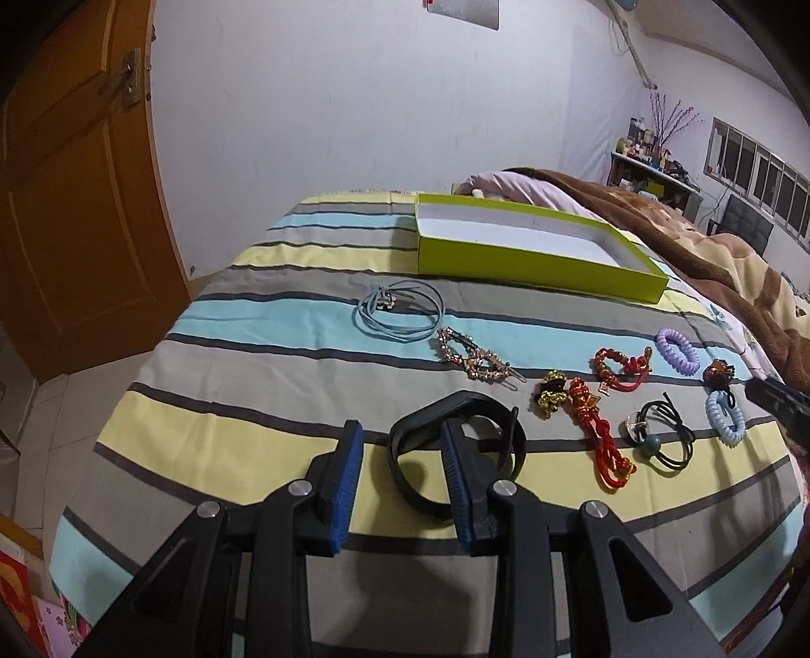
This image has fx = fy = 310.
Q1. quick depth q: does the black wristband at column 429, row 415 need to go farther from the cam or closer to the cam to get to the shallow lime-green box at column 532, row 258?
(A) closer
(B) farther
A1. (B) farther

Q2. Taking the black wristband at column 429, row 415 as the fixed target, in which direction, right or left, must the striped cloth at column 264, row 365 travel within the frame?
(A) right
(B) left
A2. (A) right

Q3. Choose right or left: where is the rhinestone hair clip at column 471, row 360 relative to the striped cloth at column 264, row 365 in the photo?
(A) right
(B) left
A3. (A) right

